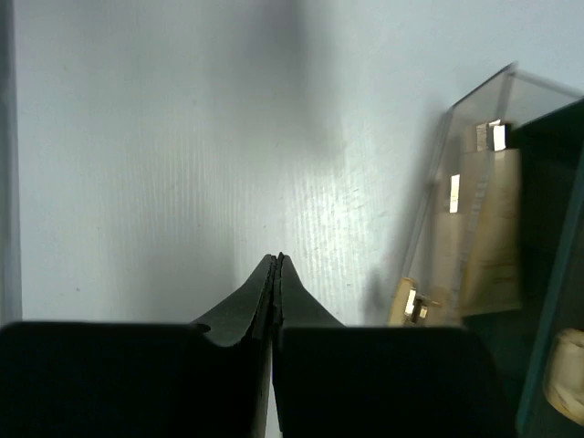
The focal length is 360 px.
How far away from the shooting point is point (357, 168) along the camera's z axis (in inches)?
11.44

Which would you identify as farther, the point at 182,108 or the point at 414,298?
the point at 182,108

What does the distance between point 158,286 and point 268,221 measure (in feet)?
0.325

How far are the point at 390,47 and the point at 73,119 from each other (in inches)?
10.29

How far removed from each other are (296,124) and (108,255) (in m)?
0.179

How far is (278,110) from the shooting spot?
0.944 ft

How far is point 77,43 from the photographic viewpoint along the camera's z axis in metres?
0.278

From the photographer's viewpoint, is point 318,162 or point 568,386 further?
point 318,162

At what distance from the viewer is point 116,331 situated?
33 mm

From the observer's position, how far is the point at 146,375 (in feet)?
0.101

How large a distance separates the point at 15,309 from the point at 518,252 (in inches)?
15.01

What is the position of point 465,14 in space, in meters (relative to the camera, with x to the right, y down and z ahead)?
(0.148, -0.180, 0.302)

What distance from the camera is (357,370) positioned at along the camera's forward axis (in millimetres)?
31

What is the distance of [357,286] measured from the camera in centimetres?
28.7

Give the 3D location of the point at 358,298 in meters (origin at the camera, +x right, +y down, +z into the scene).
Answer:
(0.053, 0.060, 0.286)

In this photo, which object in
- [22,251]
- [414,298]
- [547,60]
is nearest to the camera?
[414,298]

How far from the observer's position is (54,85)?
27.5 centimetres
